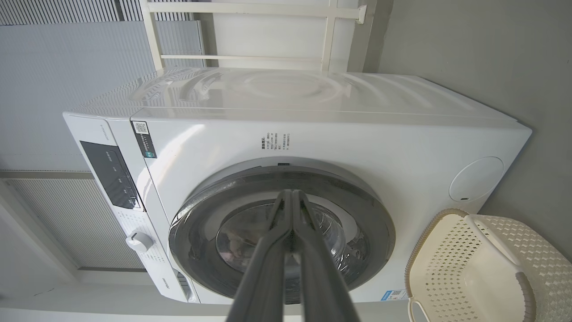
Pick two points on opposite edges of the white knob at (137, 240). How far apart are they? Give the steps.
True size ≈ 5.2 cm
Endpoints: (130, 233), (147, 250)
Apparent size = sqrt((147 - 130)^2 + (250 - 233)^2) = 24 px
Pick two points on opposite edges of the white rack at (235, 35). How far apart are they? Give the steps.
True size ≈ 80.1 cm
Endpoints: (147, 35), (333, 35)
Apparent size = 333 - 147 = 186 px
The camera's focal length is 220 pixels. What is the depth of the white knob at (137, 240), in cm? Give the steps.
Distance = focal length * true size / apparent size = 220 * 5.2 / 24 = 47.7 cm
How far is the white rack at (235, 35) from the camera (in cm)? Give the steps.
Distance = focal length * true size / apparent size = 220 * 80.1 / 186 = 94.7 cm
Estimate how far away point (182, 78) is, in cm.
54.9
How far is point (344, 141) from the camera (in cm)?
35.5
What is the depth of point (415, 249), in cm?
48.7
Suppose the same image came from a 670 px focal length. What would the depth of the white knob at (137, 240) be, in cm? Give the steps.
Distance = focal length * true size / apparent size = 670 * 5.2 / 24 = 145.2 cm
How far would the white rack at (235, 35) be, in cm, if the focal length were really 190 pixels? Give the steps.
Distance = focal length * true size / apparent size = 190 * 80.1 / 186 = 81.8 cm
